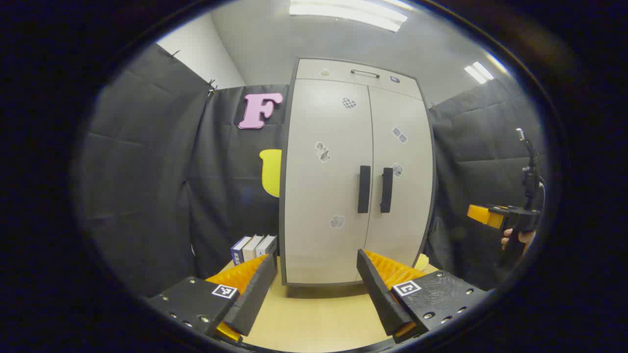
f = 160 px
Please tell me whether the spot at pixel (227, 91) or the spot at pixel (408, 242) is farther from the camera. the spot at pixel (227, 91)
From the camera's point of view, which is nearer: the spot at pixel (365, 201) or the spot at pixel (257, 209)? the spot at pixel (365, 201)
which one is more distant the spot at pixel (304, 124) or the spot at pixel (227, 201) the spot at pixel (227, 201)
The spot at pixel (227, 201) is how far from the spot at pixel (408, 242)? Roughly is fine. 99 cm
The spot at pixel (351, 154) is how far from the camera? Roughly is fine. 46 cm
how far apart the spot at pixel (304, 124) and the spot at pixel (351, 154)
Roughly is fine. 18 cm
